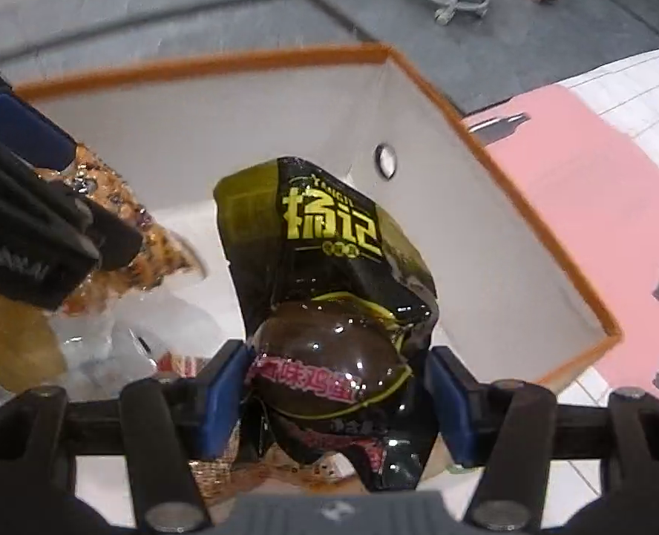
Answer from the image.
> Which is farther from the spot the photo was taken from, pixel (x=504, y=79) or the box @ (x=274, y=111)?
pixel (x=504, y=79)
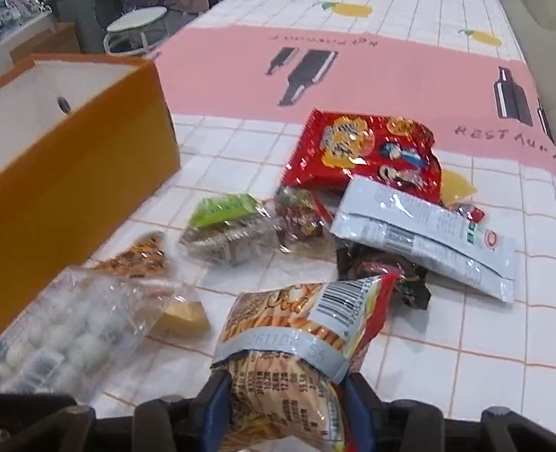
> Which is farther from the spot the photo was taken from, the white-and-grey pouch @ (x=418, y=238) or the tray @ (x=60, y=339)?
the white-and-grey pouch
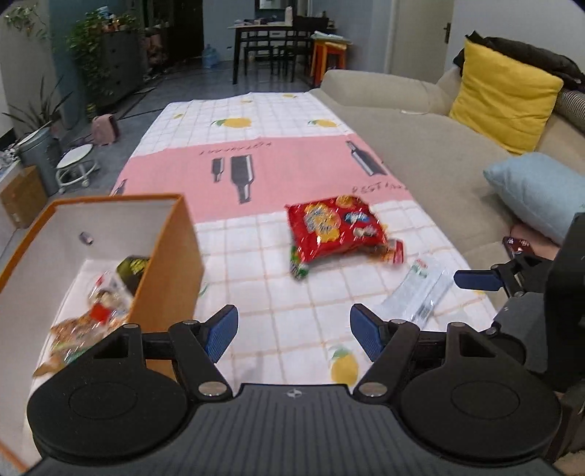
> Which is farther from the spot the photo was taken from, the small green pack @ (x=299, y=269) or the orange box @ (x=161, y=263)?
the small green pack
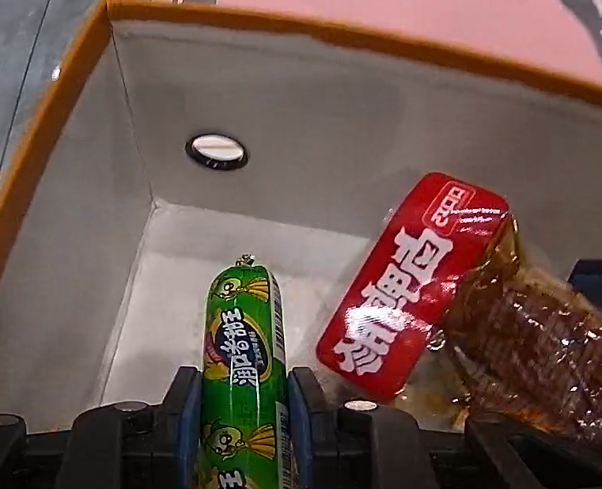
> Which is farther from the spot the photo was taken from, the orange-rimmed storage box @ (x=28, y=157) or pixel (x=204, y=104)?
pixel (x=204, y=104)
